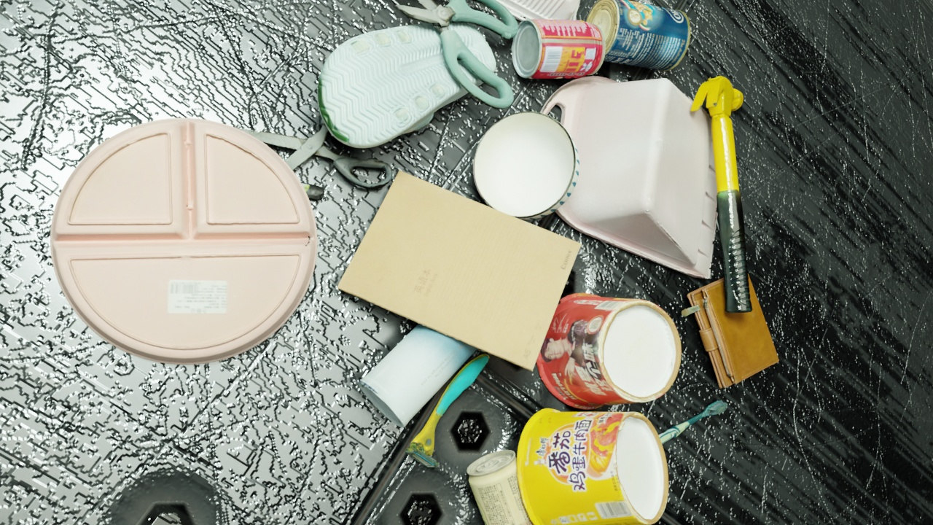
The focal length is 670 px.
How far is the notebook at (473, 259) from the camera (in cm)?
68.7
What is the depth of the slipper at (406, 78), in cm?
70.8
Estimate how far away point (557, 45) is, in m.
0.758
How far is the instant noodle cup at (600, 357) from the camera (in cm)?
74.7
